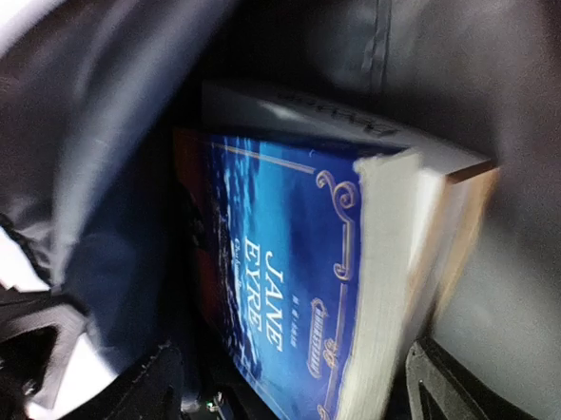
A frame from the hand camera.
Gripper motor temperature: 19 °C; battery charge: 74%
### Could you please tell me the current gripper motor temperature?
The gripper motor temperature is 19 °C.

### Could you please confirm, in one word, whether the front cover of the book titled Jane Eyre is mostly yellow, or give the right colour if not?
Blue

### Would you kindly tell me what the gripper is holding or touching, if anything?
The dark fingertips are on either side of the Jane Eyre book, but it isn't clear whether they are touching it.

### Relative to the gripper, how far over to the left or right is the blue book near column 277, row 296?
Something like 0.4 inches to the left.

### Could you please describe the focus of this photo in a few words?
Soft and somewhat blurry

